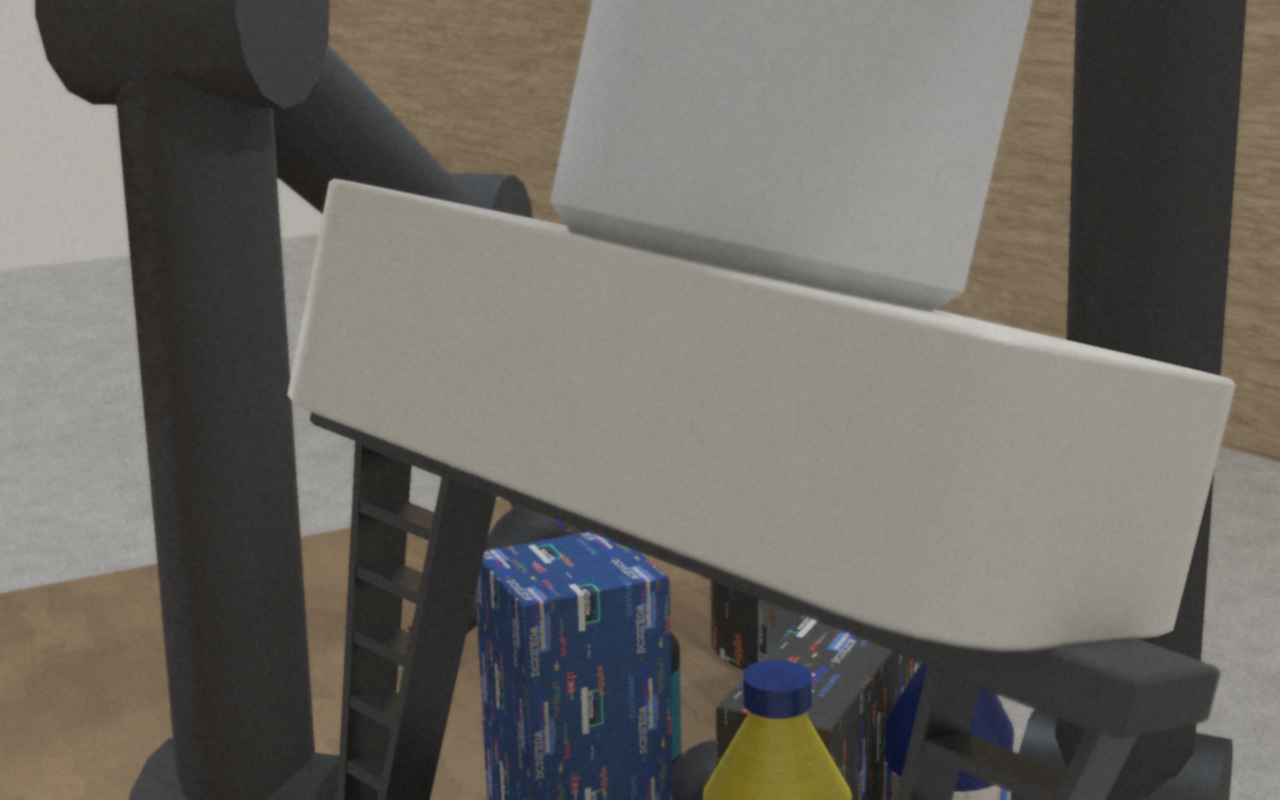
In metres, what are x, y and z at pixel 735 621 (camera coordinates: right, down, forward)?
(0.065, 0.150, 1.158)

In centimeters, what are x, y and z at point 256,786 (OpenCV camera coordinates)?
(-16.8, 16.9, 74.9)

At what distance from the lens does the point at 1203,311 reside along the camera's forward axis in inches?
21.77

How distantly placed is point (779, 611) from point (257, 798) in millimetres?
359

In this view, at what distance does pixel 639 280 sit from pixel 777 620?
0.849 meters

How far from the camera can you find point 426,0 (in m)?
5.185

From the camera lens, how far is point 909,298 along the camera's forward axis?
0.186 meters

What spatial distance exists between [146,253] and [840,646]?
39.6 cm

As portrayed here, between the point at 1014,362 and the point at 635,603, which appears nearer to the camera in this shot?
the point at 1014,362

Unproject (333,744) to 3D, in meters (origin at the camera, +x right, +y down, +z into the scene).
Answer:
(-0.194, 0.218, 1.086)

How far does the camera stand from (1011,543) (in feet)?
0.508

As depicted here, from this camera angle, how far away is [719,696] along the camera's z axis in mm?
1137

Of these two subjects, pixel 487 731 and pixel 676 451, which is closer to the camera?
pixel 676 451

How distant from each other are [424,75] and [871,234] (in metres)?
5.241

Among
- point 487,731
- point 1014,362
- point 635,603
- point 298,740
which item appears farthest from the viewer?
point 487,731

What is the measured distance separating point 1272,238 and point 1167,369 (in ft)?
10.606

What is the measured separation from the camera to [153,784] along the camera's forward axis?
0.766 m

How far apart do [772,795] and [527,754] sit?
0.139m

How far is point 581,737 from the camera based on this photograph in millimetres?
822

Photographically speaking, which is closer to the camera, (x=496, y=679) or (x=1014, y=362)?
(x=1014, y=362)

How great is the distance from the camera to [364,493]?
0.782 ft

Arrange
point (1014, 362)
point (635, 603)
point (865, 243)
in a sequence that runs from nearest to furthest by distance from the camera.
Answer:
point (1014, 362), point (865, 243), point (635, 603)

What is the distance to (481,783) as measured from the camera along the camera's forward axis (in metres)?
1.037
